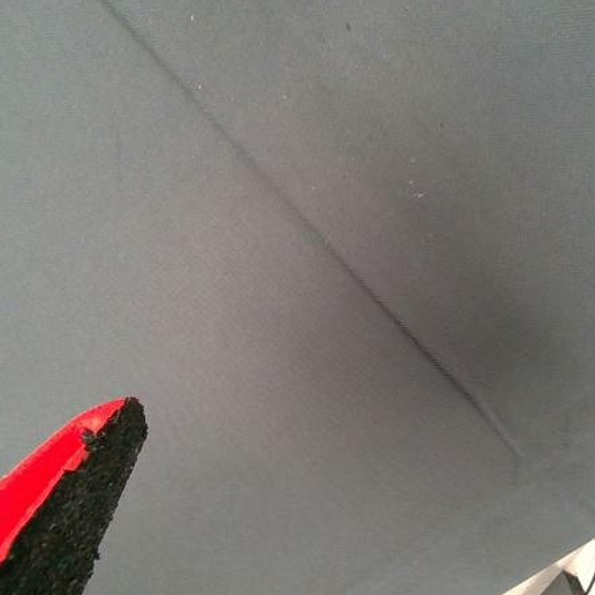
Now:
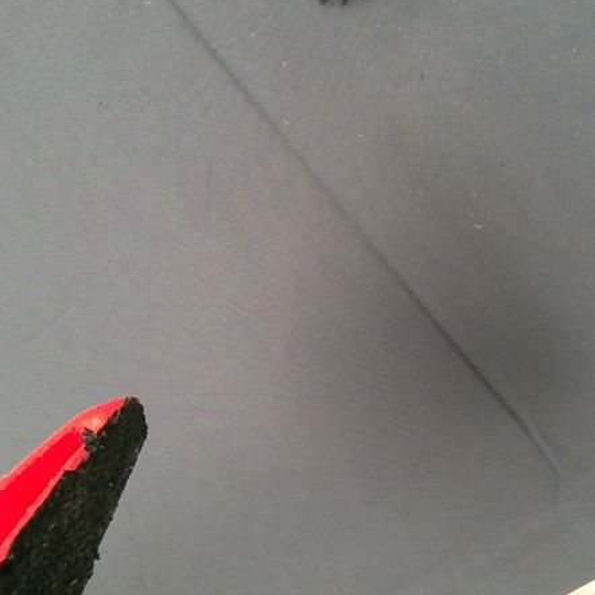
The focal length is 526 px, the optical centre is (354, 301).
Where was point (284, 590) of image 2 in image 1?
[237, 589]
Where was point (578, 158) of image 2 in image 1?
[524, 114]
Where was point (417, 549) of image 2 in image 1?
[374, 541]
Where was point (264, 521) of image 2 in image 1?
[210, 520]
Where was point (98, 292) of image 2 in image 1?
[7, 285]
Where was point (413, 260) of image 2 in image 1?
[351, 235]
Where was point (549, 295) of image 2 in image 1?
[500, 267]
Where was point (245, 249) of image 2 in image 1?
[166, 230]
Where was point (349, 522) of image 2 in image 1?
[300, 517]
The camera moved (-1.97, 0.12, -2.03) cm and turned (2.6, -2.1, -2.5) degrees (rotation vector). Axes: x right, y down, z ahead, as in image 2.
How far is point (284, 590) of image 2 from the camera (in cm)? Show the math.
Match in image 1: (237, 589)
Lens distortion: small
Corrected for the turn = (237, 589) rotated by (-2.6, 2.1, 2.5) degrees = (241, 613)
Shift in x = 241 − 284 = -43 px
Pixels from centre = 241 − 354 = -113 px
Depth = (focal length × move right − pixels from centre × move ahead) ÷ shift = (526 × (-1.97) − (-113) × (-2.03)) ÷ (-43) = (-1036.22 − 229.39) ÷ (-43) = -1265.61 ÷ (-43) = 29.4 cm
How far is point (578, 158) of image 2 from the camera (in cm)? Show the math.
Match in image 1: (524, 114)
Lens distortion: small
Corrected for the turn = (524, 114) rotated by (-2.6, 2.1, 2.5) degrees = (550, 146)
Shift in x = 550 − 578 = -28 px
Pixels from centre = 550 − 354 = 196 px
Depth = (focal length × move right − pixels from centre × move ahead) ÷ shift = (526 × (-1.97) − 196 × (-2.03)) ÷ (-28) = (-1036.22 − (-397.88)) ÷ (-28) = -638.34 ÷ (-28) = 22.8 cm
